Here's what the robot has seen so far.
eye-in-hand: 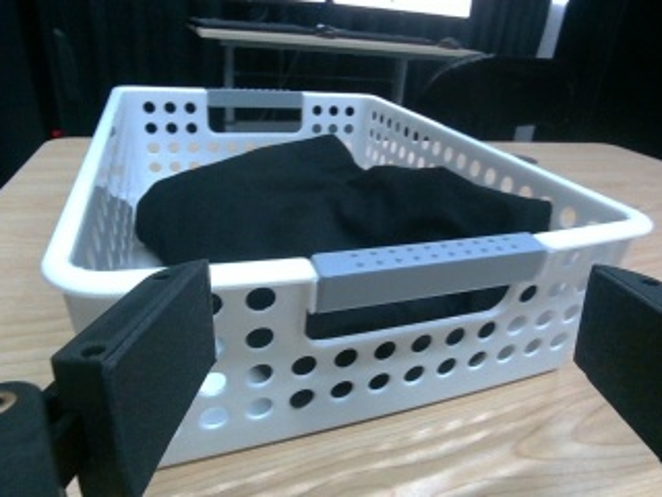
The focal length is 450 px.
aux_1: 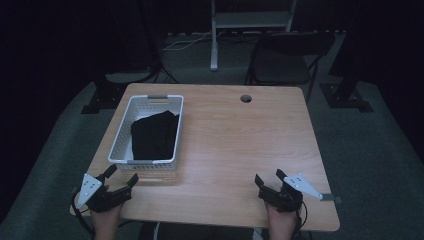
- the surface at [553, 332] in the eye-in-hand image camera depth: 19 centimeters
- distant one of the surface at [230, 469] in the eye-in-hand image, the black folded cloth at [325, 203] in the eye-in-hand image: the black folded cloth at [325, 203] in the eye-in-hand image
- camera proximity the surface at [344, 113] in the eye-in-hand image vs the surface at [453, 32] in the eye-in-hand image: the surface at [344, 113] in the eye-in-hand image
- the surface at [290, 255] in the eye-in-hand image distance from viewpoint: 23 centimeters
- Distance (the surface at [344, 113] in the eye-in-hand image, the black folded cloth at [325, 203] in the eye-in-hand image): 16 centimeters
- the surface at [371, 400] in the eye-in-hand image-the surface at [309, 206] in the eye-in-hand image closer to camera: the surface at [371, 400] in the eye-in-hand image
